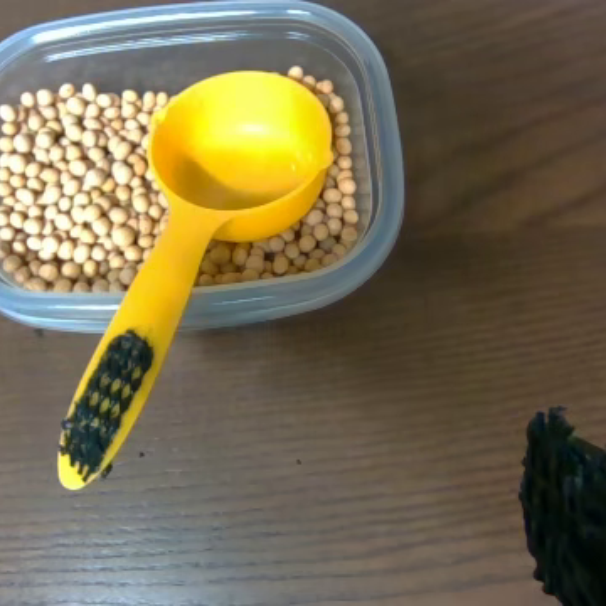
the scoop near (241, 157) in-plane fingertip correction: right: 0.3 cm, up: 3.3 cm
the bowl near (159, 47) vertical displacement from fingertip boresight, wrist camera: up: 7.3 cm
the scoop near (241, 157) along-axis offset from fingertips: 14.7 cm
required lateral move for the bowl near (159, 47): left
